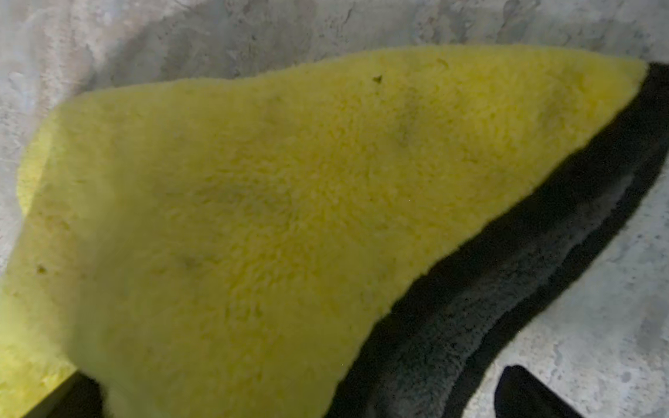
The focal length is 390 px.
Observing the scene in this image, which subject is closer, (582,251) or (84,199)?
(84,199)

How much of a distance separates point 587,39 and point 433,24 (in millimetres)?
38

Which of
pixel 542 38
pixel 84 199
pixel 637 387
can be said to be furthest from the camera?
pixel 637 387

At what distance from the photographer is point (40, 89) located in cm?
10.8

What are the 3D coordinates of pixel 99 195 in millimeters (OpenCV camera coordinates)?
(-51, -3, 81)

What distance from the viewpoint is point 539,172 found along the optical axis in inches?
3.25

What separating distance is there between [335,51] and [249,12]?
2.6 cm

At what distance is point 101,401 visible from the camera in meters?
0.087

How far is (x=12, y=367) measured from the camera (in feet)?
0.314

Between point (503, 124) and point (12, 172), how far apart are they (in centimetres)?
13.9

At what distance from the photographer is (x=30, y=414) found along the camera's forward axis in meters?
0.073

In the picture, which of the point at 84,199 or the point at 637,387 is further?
the point at 637,387

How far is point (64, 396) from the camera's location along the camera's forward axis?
79 mm

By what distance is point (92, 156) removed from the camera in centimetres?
8.2

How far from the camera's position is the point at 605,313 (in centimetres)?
11.9

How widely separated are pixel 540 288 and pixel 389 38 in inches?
2.89

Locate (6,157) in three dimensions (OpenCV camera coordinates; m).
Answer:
(-0.103, -0.015, 0.113)

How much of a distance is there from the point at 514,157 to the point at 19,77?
0.136 metres

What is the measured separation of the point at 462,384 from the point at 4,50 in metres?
0.162

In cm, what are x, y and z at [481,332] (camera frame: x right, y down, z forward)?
(3.7, 2.9, 11.1)

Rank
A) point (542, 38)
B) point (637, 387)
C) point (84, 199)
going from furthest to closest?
point (637, 387) → point (542, 38) → point (84, 199)

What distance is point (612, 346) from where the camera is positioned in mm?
121
